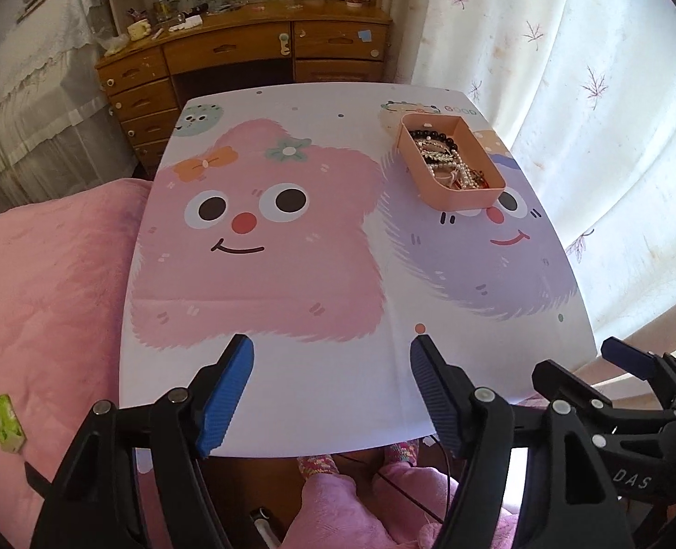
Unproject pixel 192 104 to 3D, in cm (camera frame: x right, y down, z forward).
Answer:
(-32.6, -37.6, 49.1)

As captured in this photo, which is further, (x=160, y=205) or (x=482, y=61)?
(x=482, y=61)

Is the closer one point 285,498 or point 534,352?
point 534,352

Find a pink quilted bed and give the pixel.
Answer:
[40, 293]

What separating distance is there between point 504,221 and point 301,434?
412mm

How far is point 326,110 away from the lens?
18.91 inches

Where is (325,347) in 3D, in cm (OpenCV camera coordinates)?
(-1.4, 7.9, 30.0)

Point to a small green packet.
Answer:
(5,423)

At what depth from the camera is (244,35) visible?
695 millimetres

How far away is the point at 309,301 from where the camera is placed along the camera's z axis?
321 millimetres

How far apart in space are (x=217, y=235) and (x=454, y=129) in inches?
17.90

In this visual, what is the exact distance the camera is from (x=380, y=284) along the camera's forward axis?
33.5 centimetres

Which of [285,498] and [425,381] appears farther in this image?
[285,498]

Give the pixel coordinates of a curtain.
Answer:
(595,108)

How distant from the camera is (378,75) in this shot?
90.8 centimetres

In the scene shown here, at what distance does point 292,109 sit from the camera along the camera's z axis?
0.479 m

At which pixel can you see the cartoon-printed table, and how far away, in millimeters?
(322, 376), 286 millimeters

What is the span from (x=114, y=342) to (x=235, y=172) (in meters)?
0.432

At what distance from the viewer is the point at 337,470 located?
739 mm

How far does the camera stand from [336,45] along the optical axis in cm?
78.1

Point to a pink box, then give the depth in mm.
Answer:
(468, 196), 362 mm

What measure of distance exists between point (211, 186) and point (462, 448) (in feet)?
1.424
